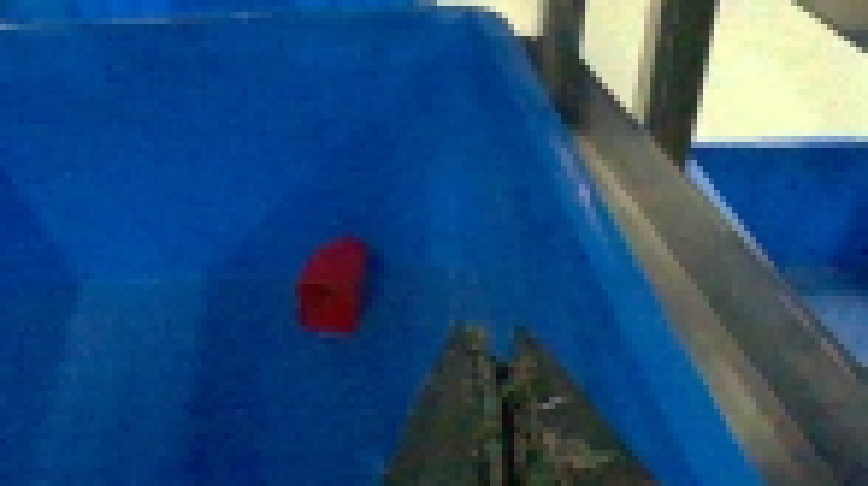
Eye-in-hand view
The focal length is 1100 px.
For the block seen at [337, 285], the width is 1.6 inches.
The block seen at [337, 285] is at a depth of 23.9 inches.
